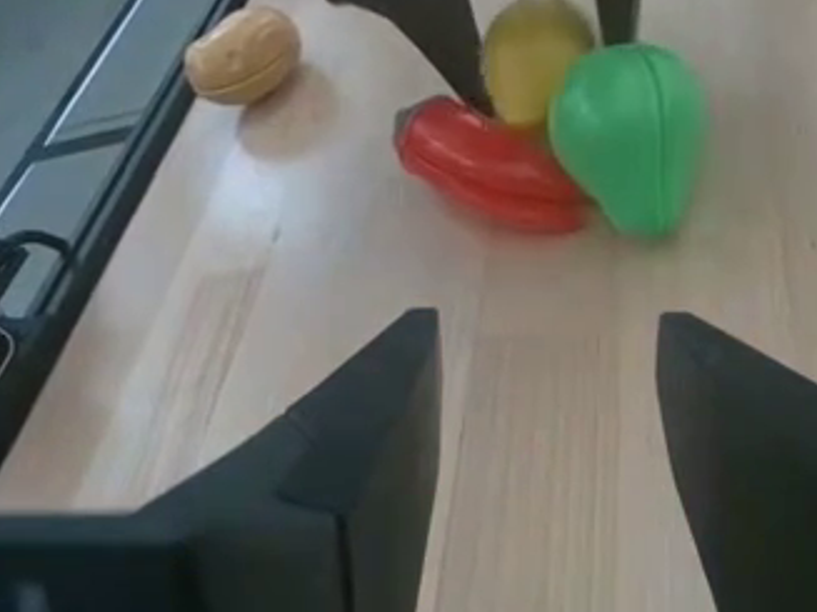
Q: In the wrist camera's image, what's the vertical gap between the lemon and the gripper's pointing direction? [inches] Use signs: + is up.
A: 0.5
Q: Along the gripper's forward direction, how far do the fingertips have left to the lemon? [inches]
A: 7.3
